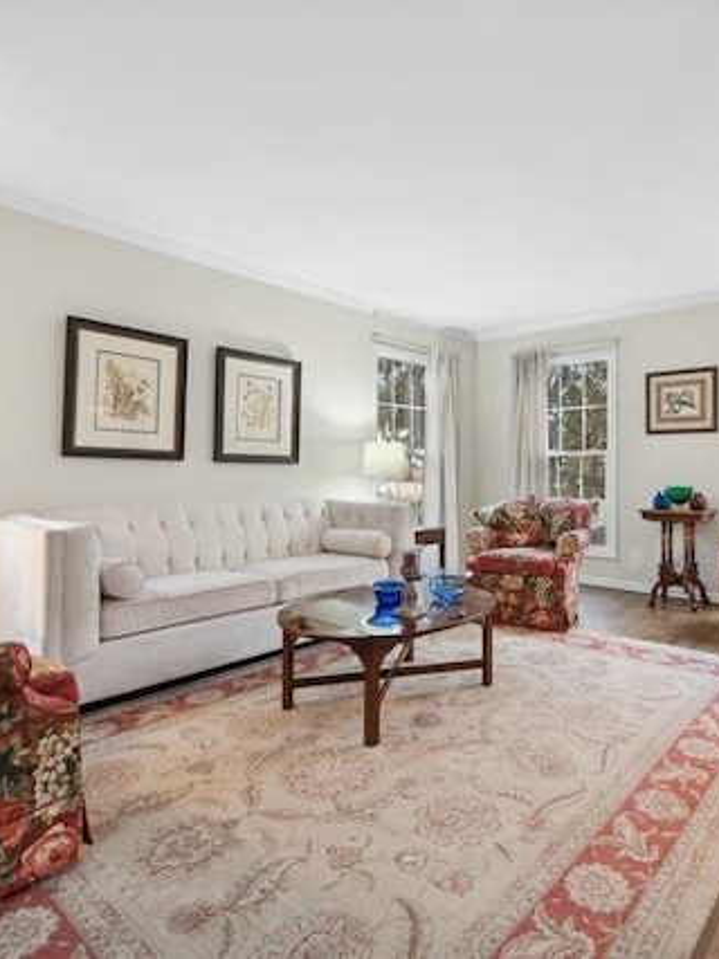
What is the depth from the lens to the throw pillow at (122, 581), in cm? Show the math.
Edges: (99, 579), (144, 579)
Physical size across the view ≈ 20.4 cm
Apparent size = 144 − 99 = 45 px
Focal length ≈ 640 px
Distance from the camera = focal length × physical size ÷ apparent size = 640 × 20.4 ÷ 45 = 290.1 cm
